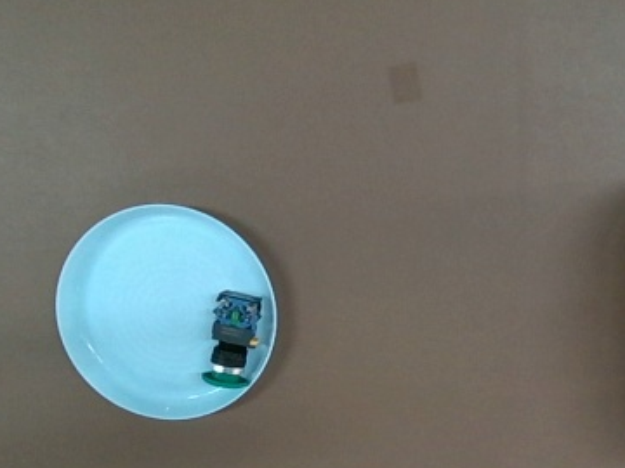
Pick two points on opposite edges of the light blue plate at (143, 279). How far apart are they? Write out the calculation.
Physical span: about 18.3 cm
Opposite edges: (165, 205), (165, 418)
Span in the image = 418 - 205 = 213 px
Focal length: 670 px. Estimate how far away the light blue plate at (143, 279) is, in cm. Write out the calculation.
Distance = focal length * physical span / span in the image = 670 * 18.3 / 213 = 57.6 cm
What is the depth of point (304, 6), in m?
0.53
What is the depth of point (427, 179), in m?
0.56
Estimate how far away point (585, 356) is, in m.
0.60
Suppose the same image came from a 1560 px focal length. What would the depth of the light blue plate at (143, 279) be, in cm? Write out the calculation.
Distance = focal length * physical span / span in the image = 1560 * 18.3 / 213 = 134.0 cm
